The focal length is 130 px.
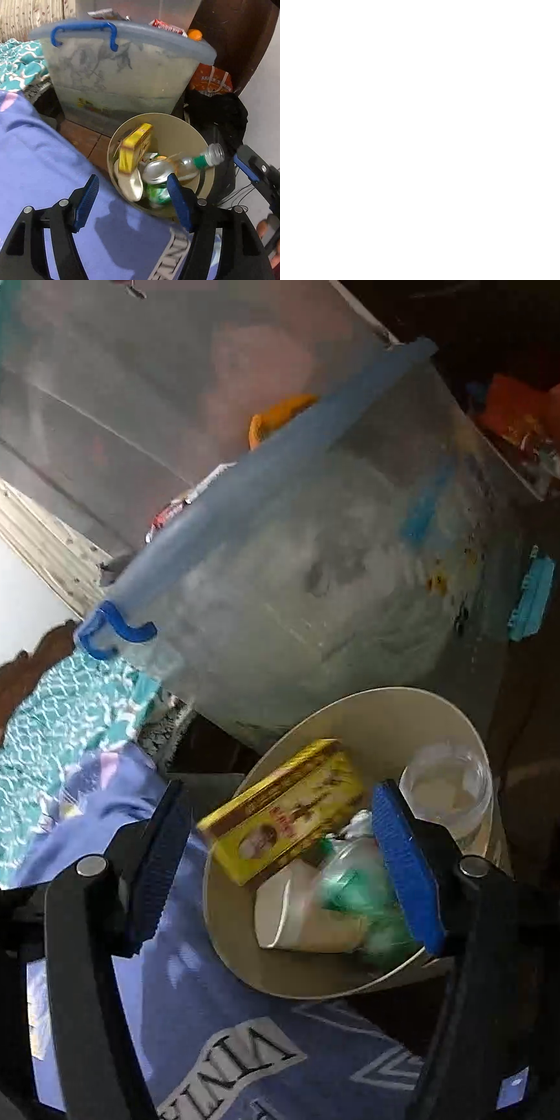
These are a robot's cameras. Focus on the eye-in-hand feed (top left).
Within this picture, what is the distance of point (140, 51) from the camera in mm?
196

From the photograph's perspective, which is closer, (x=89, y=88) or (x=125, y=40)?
(x=125, y=40)

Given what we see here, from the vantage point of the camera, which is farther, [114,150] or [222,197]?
[222,197]

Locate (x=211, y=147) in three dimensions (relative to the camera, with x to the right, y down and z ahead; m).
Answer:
(0.138, 0.013, 0.226)

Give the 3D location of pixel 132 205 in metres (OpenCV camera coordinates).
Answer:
(-0.009, 0.088, 0.162)

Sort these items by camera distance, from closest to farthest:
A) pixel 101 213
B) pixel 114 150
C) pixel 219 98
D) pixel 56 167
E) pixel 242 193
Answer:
pixel 101 213, pixel 56 167, pixel 114 150, pixel 242 193, pixel 219 98

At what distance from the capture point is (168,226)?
0.15 metres

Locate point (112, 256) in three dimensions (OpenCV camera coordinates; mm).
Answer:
(-32, 142, 112)

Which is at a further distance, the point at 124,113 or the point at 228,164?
the point at 228,164

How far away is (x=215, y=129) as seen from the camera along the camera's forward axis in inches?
23.93

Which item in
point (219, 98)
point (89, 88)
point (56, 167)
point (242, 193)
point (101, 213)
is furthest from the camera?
point (219, 98)

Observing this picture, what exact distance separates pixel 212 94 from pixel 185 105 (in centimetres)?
36.8

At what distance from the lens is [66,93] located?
341 mm

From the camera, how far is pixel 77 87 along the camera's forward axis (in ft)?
1.01

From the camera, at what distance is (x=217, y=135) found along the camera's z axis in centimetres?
59.5

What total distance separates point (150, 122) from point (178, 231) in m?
0.22

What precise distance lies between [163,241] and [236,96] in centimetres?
87.7

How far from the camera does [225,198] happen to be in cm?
59.3

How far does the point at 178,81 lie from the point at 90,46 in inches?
7.58

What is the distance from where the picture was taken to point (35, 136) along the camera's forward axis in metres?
0.18

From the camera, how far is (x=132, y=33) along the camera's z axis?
157 mm

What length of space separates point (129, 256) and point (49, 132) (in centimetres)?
23.1

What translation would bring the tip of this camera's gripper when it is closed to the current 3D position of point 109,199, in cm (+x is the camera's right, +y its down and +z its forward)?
(-3.3, 3.7, 2.7)

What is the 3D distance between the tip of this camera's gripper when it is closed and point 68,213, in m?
0.08

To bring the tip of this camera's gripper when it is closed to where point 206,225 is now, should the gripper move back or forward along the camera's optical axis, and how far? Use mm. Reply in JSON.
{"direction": "back", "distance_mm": 76}

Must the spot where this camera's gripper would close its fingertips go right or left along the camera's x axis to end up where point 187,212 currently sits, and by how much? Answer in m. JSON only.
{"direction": "right", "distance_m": 0.036}

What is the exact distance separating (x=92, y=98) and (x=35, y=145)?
0.20 metres
